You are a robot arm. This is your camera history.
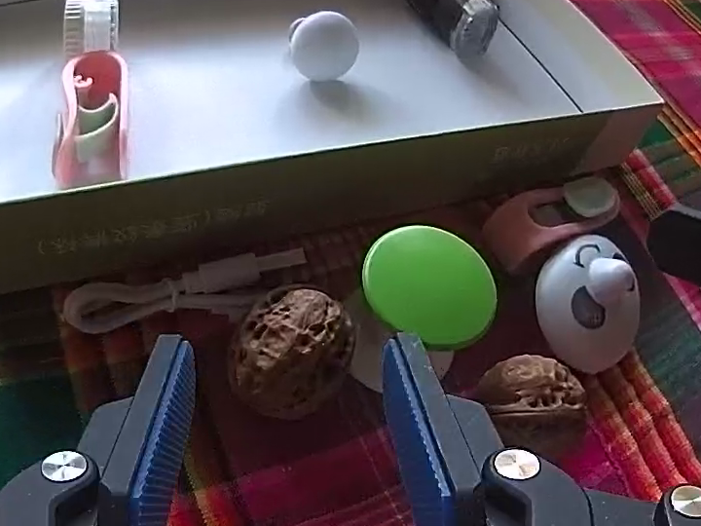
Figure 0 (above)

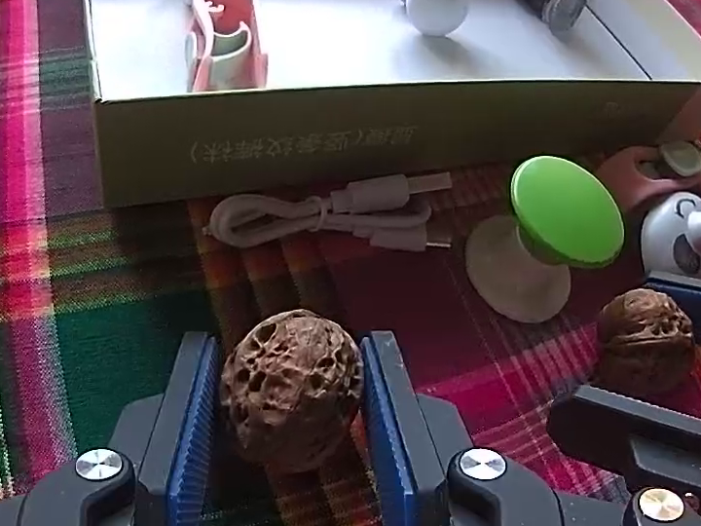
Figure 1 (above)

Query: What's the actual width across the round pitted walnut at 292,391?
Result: 1.0 inches
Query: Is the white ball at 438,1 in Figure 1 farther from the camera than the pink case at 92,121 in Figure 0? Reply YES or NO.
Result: YES
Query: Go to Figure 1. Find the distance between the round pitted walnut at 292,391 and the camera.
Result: 4.0 inches
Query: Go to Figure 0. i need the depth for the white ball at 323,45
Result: 8.1 inches
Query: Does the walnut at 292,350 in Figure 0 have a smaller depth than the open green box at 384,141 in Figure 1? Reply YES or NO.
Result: YES
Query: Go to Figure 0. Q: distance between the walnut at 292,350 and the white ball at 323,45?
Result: 4.7 inches
